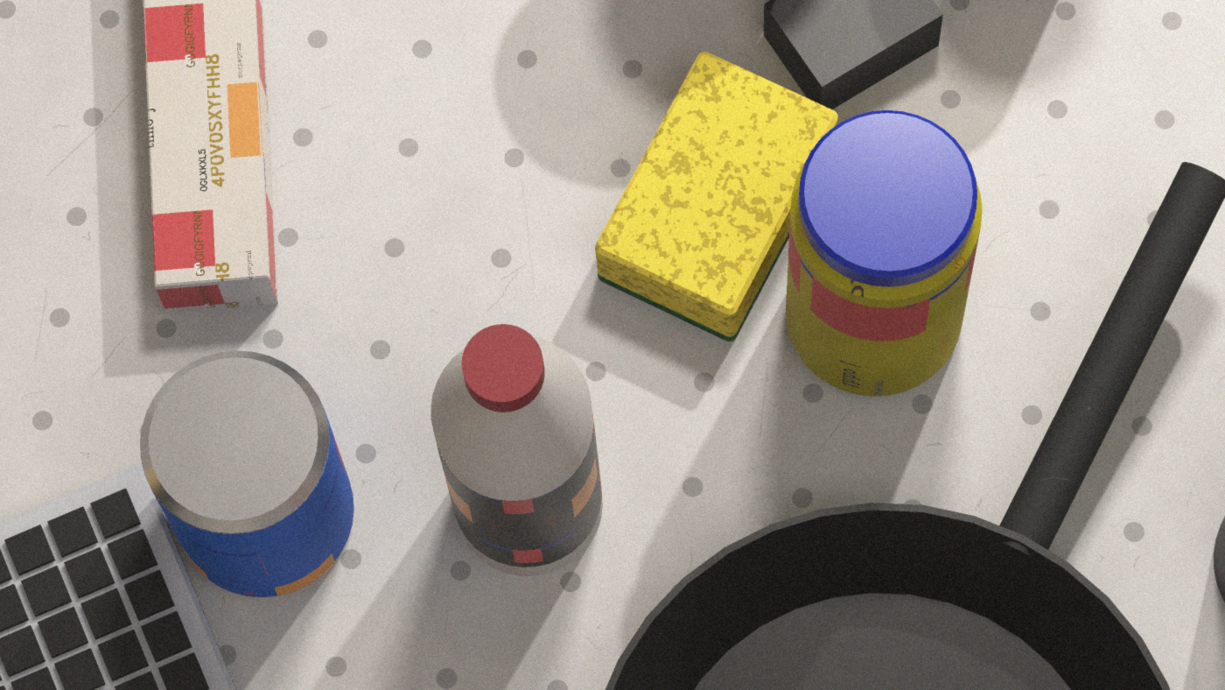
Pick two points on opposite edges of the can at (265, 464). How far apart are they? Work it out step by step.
Physical size ≈ 7.2 cm
Opposite edges: (165, 515), (331, 432)
Size in pixels = √((331 − 165)² + (515 − 432)²) = 186 px
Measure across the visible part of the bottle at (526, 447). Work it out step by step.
Physical size ≈ 6.0 cm
Opposite edges: (443, 467), (594, 431)
Size in pixels = √((594 − 443)² + (467 − 431)²) = 155 px
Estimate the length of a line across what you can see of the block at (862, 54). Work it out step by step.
Physical size ≈ 6.3 cm
Opposite edges: (777, 54), (923, 54)
Size in pixels = 923 − 777 = 146 px
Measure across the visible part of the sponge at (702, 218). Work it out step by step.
Physical size ≈ 10.6 cm
Opposite edges: (658, 308), (771, 82)
Size in pixels = √((771 − 658)² + (308 − 82)²) = 253 px
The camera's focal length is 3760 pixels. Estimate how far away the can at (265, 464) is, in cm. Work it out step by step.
Depth = focal length × physical size ÷ size in pixels = 3760 × 7.2 ÷ 186 = 145.5 cm
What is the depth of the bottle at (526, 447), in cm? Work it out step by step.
Depth = focal length × physical size ÷ size in pixels = 3760 × 6.0 ÷ 155 = 145.5 cm
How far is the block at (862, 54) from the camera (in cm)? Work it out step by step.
Depth = focal length × physical size ÷ size in pixels = 3760 × 6.3 ÷ 146 = 162.2 cm
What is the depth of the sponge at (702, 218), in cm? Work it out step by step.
Depth = focal length × physical size ÷ size in pixels = 3760 × 10.6 ÷ 253 = 157.5 cm
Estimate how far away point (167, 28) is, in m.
1.593
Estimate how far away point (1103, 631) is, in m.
1.502
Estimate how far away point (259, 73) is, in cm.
159.1
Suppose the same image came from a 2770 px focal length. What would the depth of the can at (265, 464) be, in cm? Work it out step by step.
Depth = focal length × physical size ÷ size in pixels = 2770 × 7.2 ÷ 186 = 107.2 cm
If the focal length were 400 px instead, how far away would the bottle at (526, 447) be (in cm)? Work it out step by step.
Depth = focal length × physical size ÷ size in pixels = 400 × 6.0 ÷ 155 = 15.5 cm
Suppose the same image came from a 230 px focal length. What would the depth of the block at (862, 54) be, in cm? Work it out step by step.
Depth = focal length × physical size ÷ size in pixels = 230 × 6.3 ÷ 146 = 9.9 cm
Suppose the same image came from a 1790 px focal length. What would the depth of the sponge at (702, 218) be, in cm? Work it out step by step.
Depth = focal length × physical size ÷ size in pixels = 1790 × 10.6 ÷ 253 = 75.0 cm
